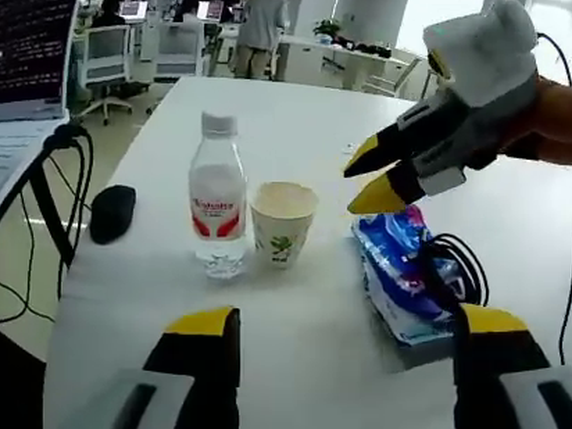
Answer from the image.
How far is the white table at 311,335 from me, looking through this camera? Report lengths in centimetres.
27.1 centimetres.
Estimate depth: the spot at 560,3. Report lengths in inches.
48.2 inches.
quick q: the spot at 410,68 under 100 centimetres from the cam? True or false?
False.
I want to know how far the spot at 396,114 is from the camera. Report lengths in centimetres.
93.1 centimetres.
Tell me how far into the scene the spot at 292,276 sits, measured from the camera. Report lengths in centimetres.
33.0 centimetres.
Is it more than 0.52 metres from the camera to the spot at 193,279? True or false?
False.
